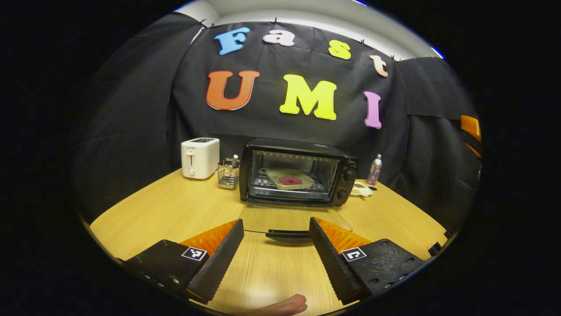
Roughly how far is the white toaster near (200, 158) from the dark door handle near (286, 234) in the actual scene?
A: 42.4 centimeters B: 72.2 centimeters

A

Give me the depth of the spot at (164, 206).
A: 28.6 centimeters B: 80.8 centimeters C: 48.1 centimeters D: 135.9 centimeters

A

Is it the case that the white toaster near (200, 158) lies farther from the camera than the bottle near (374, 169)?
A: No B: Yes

A

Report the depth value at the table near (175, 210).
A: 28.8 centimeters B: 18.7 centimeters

A

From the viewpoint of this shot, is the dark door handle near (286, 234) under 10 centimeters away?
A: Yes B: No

B

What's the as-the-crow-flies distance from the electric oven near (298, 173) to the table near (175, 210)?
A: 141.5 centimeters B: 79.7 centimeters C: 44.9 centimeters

C

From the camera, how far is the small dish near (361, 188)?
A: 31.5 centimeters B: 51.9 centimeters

B

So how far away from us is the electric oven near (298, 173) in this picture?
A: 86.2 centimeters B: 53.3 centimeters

B

